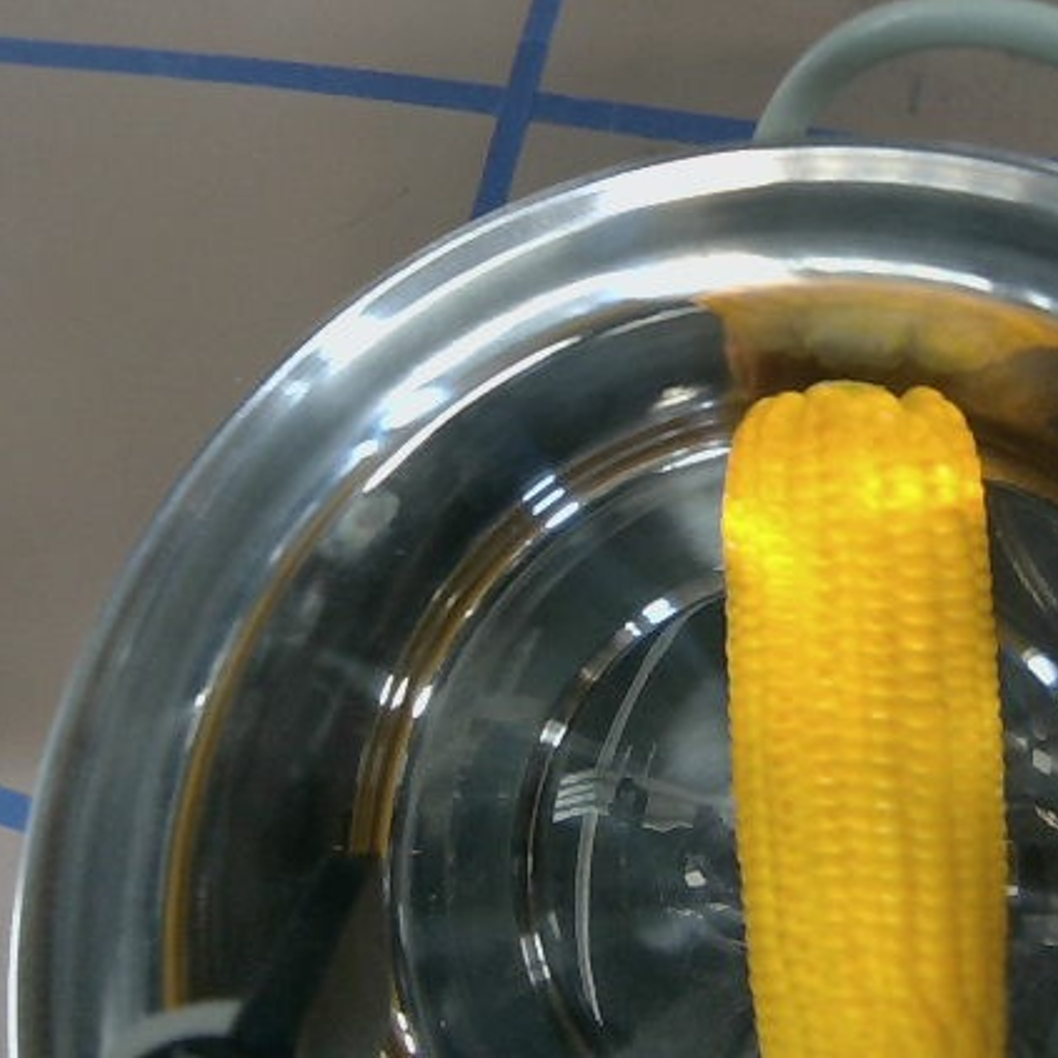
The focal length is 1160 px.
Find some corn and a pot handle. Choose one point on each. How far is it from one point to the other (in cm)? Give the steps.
Corn: at (864, 684), depth ~ 20.4 cm
Pot handle: at (1036, 31), depth ~ 19.6 cm
Gap in the image plane ~ 11.6 cm
Depth gap = 20.4 - 19.6 = 0.8 cm
Distance = sqrt(gap in the image plane**2 + depth gap**2) = sqrt(11.6**2 + 0.8**2) = 11.6 cm
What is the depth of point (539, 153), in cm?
34.9
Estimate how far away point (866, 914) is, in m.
0.198
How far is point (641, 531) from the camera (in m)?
0.262
